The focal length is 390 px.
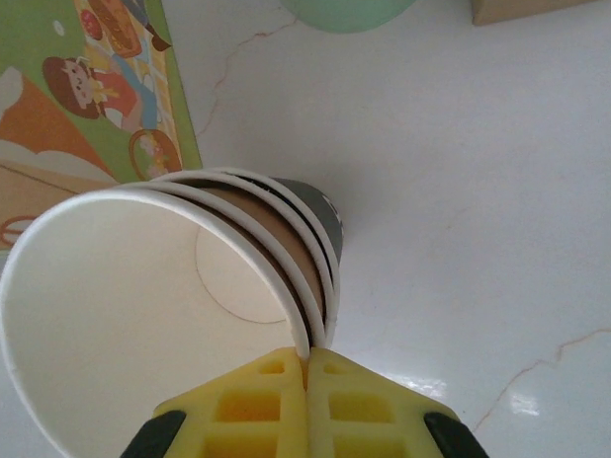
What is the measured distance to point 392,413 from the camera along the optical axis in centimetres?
6.6

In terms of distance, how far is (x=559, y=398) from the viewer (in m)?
0.224

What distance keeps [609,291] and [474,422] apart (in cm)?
11.0

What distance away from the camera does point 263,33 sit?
241 millimetres

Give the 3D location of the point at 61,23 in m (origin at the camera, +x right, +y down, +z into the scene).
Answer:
(-0.115, -0.098, 0.181)

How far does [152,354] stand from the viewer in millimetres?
139

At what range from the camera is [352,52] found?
227mm

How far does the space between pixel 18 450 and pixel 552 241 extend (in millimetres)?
499

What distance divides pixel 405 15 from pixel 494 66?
56 millimetres

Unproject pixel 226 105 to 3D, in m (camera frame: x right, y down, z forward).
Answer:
(-0.052, -0.082, 0.255)

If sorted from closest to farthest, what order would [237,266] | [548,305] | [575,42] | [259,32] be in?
[237,266]
[575,42]
[548,305]
[259,32]

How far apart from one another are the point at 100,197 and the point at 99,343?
0.062m

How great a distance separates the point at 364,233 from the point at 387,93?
0.275 feet

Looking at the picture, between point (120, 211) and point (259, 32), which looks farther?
point (259, 32)

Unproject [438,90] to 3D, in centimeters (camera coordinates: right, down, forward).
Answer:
(7.4, -7.8, 21.7)

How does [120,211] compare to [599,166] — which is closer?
[120,211]

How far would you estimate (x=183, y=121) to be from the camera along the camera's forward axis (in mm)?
260

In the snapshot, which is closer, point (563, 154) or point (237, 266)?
point (237, 266)

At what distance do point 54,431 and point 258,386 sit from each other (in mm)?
77

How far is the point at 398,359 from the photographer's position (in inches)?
9.79

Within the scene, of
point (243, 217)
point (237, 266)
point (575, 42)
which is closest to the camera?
point (243, 217)

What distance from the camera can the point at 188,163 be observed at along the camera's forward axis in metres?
0.259

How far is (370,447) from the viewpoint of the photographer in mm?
59
